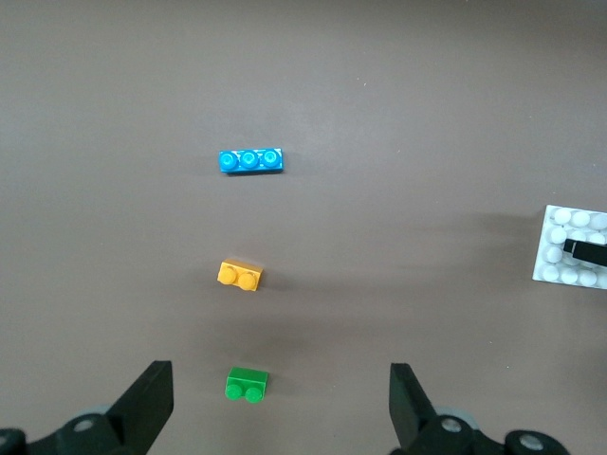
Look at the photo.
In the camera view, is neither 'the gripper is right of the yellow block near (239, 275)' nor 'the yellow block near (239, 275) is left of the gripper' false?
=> yes
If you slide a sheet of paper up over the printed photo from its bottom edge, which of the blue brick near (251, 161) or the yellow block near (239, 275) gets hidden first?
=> the yellow block
